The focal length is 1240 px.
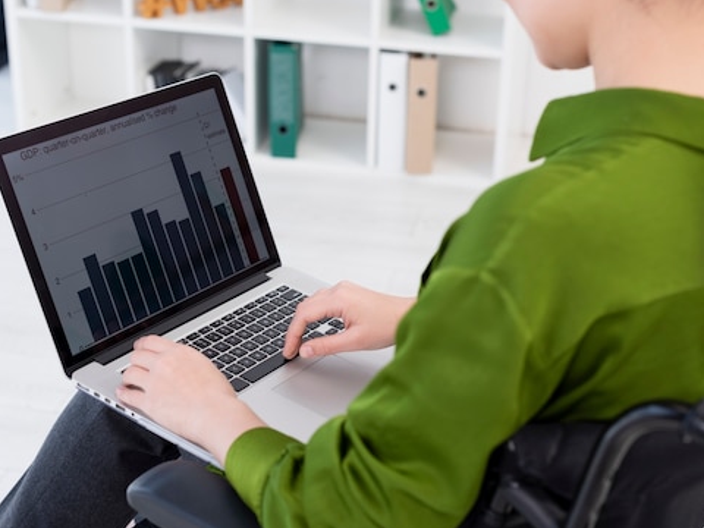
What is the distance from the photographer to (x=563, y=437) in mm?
935

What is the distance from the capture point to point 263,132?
363 cm

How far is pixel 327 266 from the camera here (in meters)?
2.96

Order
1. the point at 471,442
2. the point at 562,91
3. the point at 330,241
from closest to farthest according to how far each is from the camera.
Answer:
1. the point at 471,442
2. the point at 330,241
3. the point at 562,91

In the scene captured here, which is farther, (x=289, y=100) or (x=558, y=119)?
(x=289, y=100)

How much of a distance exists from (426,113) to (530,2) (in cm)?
240

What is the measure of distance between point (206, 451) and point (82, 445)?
1.01 feet

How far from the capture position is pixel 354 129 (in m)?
3.77

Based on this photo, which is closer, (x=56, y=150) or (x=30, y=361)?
(x=56, y=150)

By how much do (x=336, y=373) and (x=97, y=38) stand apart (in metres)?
2.76

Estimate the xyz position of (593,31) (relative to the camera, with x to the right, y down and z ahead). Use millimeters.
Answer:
(193, -186, 993)

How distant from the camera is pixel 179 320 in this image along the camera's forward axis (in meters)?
1.49

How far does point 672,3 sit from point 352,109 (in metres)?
2.93

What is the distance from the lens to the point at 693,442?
943 millimetres

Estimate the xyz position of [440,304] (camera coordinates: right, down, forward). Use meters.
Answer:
(0.07, 0.03, 0.91)

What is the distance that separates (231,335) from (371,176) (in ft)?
6.77

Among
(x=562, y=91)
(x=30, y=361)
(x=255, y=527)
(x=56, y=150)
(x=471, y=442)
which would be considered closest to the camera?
(x=471, y=442)

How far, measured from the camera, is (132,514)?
1523mm

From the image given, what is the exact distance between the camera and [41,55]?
12.3 ft

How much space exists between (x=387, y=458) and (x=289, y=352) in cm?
45

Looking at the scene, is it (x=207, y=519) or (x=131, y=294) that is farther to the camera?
(x=131, y=294)

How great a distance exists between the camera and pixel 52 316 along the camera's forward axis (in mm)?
1356

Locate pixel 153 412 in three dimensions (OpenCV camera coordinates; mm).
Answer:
(-197, 148, 1227)
